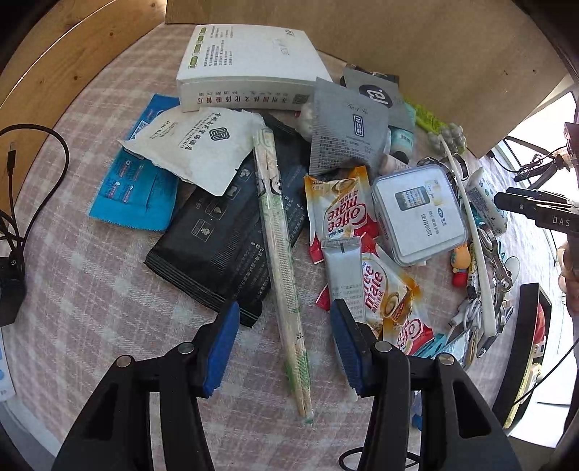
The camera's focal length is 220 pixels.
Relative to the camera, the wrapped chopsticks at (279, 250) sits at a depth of 127 mm.
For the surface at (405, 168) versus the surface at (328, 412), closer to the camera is the surface at (328, 412).
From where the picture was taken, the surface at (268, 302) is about 140 mm away.
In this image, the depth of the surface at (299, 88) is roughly 139 mm.
